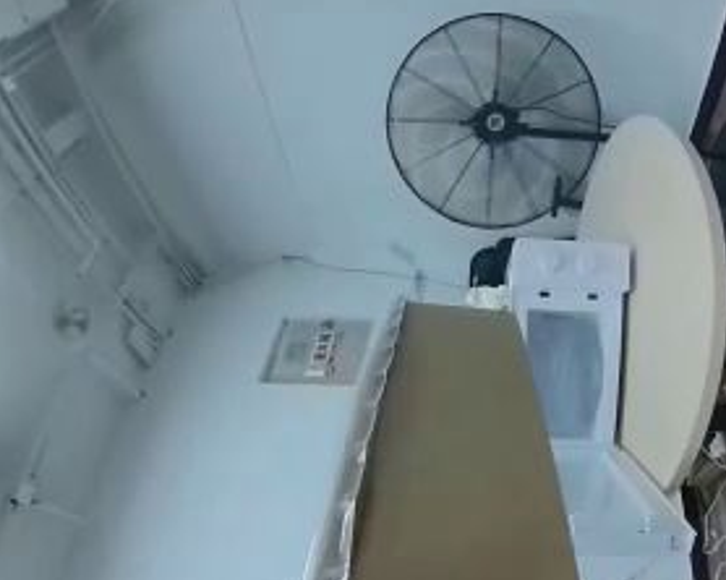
**Question:** Please report the distance between the lens and pixel 722,497. No need to be exact.
**Answer:** Approximately 1.0m.

**Question:** Range to pixel 285,53? No need to be exact.
**Answer:** Approximately 1.8m.

**Question:** Pixel 528,299 — depth? No need to be exact.
**Answer:** Approximately 0.8m.

**Question:** Between pixel 709,393 and pixel 267,364, which is at greater depth?
**Answer:** Pixel 267,364.

**Question:** Work out whether pixel 419,147 or pixel 189,218 is the more distant one.
**Answer:** Pixel 189,218.

**Question:** So how far is pixel 267,364 from pixel 528,299? No need to be exact.
**Answer:** Approximately 1.6m.

